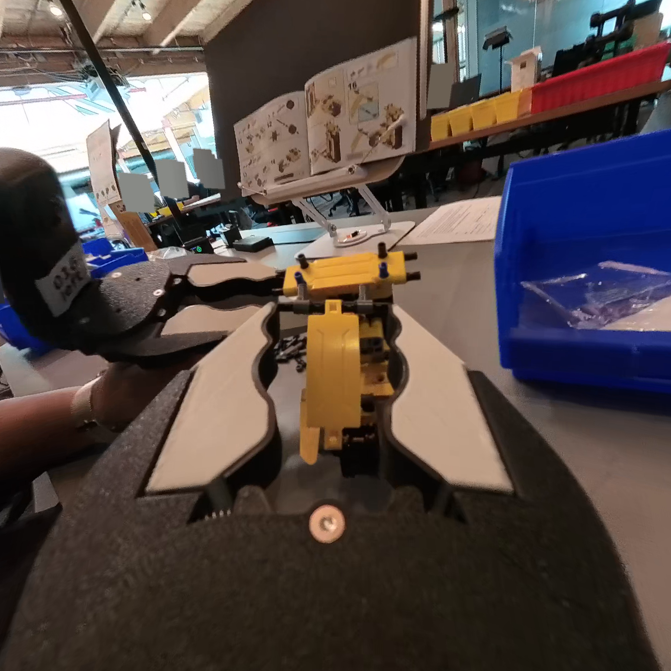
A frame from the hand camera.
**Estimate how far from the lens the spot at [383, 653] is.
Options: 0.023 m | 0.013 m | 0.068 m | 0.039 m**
0.039 m

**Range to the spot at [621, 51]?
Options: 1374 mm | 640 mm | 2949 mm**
1374 mm

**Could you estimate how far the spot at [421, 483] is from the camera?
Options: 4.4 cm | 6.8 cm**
6.8 cm

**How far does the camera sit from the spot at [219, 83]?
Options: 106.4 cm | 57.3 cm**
57.3 cm

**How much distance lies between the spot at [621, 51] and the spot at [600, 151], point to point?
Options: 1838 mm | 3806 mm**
1838 mm

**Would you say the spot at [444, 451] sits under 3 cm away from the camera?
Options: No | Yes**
No

